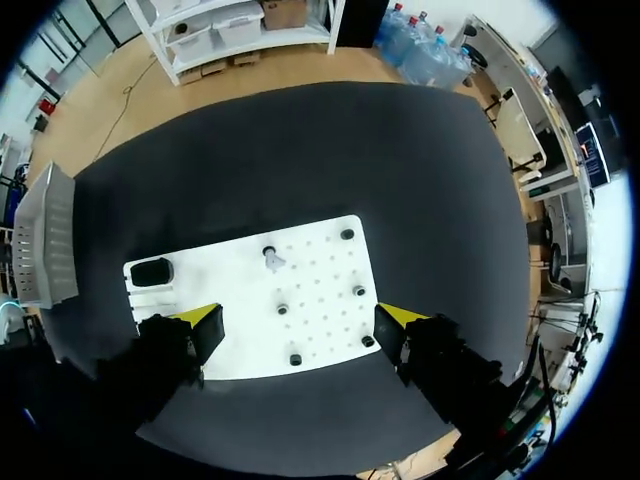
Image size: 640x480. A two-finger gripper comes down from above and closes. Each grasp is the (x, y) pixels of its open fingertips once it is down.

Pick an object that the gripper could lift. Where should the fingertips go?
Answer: [[153, 251], [161, 294]]

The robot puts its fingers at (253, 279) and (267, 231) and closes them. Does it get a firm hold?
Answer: No

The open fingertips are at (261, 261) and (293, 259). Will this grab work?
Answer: Yes

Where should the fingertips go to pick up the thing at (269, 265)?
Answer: [[265, 275], [284, 247]]

